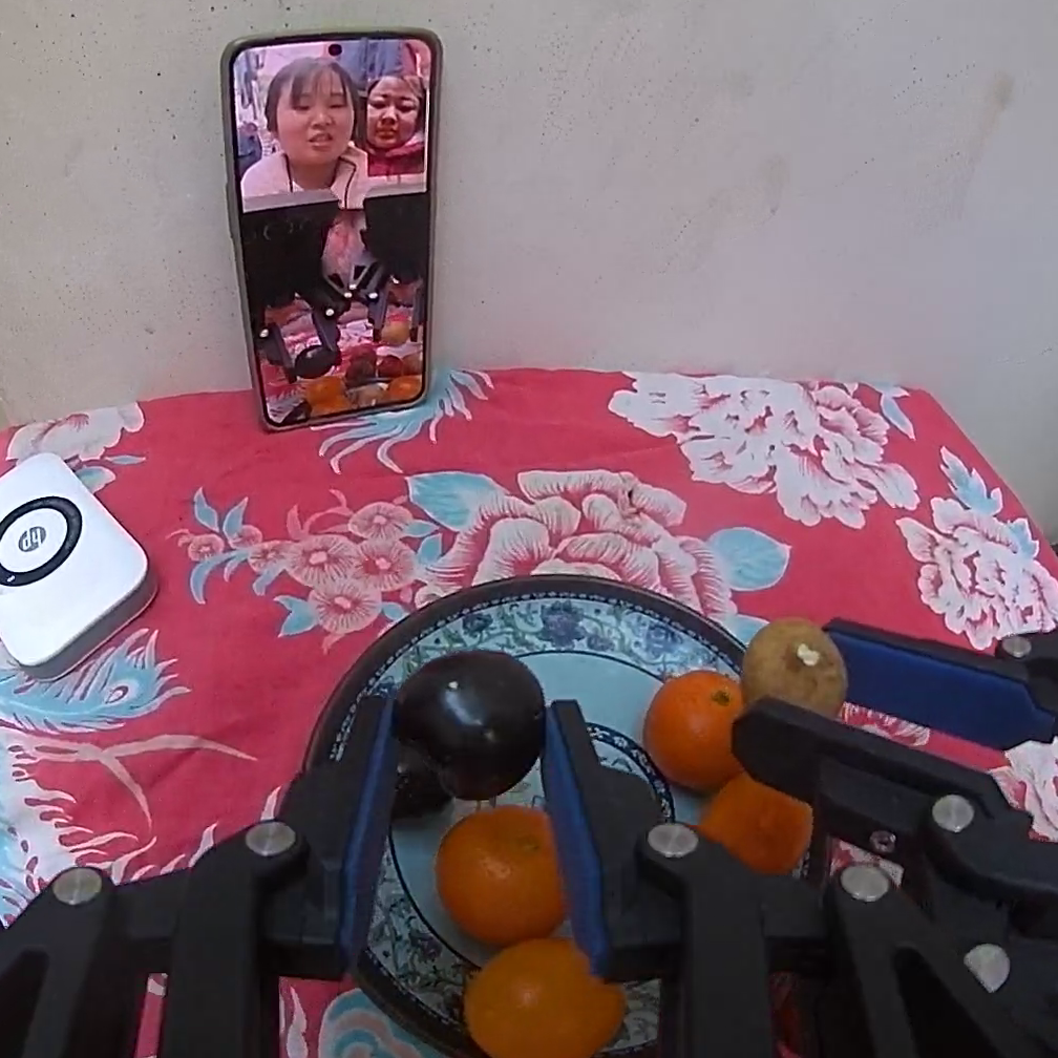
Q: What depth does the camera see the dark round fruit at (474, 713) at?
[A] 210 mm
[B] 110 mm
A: B
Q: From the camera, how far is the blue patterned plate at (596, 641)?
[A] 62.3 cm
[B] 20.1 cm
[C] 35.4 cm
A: B
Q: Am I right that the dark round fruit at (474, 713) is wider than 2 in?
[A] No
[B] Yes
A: A
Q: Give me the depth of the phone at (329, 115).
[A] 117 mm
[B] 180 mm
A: B
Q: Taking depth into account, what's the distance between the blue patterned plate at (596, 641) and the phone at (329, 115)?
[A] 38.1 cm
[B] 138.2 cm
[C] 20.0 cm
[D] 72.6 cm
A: C
